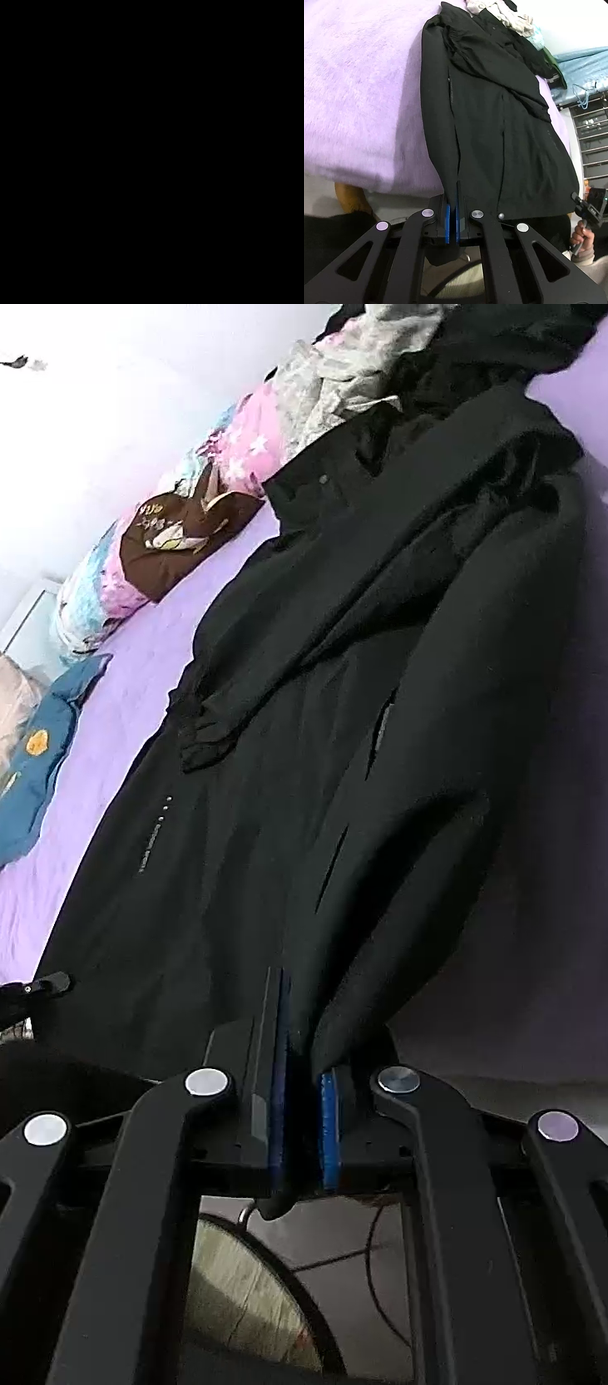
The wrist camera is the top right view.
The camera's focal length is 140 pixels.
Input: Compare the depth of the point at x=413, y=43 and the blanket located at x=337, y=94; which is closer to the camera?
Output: blanket located at x=337, y=94
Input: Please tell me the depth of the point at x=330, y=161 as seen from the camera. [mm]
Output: 114
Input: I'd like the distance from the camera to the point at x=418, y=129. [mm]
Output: 193
